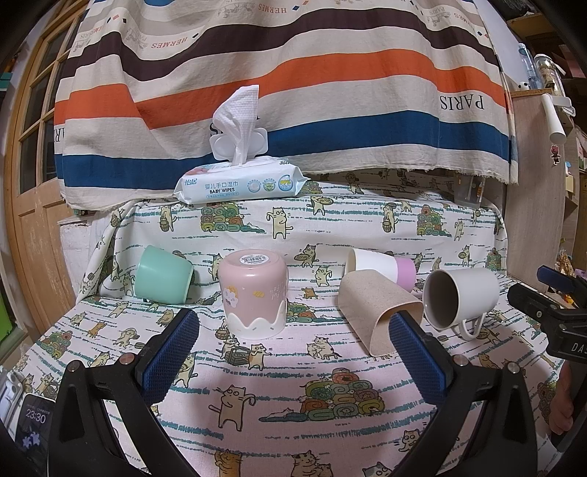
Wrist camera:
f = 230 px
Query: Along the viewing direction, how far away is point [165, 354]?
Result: 7.1 cm
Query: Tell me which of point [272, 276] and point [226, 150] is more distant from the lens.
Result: Point [226, 150]
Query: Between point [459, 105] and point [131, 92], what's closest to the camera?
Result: Point [131, 92]
